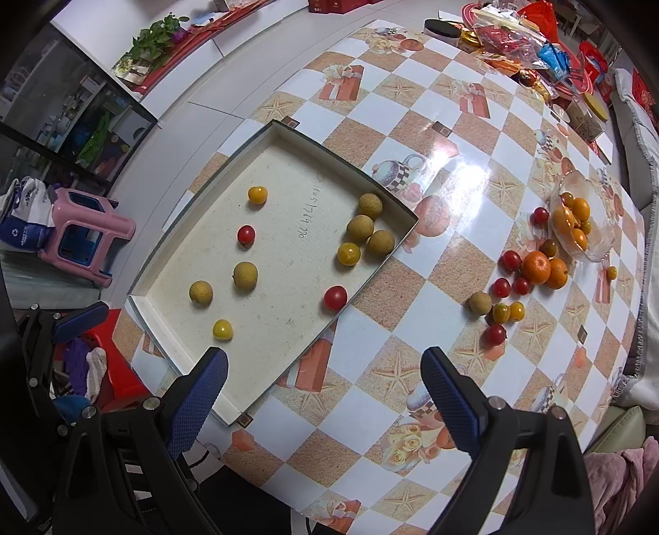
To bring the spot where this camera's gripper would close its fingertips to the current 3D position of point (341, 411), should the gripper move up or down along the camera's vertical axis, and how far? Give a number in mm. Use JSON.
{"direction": "down", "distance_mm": 103}

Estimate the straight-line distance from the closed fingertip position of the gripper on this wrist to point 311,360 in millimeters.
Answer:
135

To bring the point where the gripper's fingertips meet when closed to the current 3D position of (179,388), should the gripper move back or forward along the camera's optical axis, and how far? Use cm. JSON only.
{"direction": "back", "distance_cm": 5.2}

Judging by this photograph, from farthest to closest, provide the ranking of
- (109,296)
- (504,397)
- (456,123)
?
(109,296)
(456,123)
(504,397)

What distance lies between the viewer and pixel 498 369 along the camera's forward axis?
0.737 feet

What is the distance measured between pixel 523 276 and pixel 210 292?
353 millimetres

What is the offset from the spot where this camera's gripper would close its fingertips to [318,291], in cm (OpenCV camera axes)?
(-0.6, -2.6, 12.9)

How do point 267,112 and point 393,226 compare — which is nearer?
point 393,226

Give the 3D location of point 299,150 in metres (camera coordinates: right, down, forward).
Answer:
(-0.029, -0.160, 0.280)

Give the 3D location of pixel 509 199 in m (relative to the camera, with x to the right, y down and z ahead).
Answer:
(0.233, -0.102, 0.244)

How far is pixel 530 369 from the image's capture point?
0.710ft

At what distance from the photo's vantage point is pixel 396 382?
0.791ft

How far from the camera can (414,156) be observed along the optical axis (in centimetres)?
26.7

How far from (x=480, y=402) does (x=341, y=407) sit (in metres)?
0.203

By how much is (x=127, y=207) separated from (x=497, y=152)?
150.7 centimetres

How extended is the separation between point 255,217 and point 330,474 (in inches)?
12.45

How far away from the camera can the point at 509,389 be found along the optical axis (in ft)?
0.717

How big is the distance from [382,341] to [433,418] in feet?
0.357

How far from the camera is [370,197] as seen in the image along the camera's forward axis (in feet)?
0.787

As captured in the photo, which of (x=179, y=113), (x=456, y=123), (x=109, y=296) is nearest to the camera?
(x=456, y=123)

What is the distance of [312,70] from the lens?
296mm

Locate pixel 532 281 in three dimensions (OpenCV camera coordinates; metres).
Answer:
(0.235, 0.000, 0.213)

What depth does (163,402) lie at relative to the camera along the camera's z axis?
0.225 feet

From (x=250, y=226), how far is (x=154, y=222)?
1028 millimetres

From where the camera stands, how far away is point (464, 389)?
7.6 cm

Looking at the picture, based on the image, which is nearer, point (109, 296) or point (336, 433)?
point (336, 433)

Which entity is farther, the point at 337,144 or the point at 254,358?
the point at 337,144
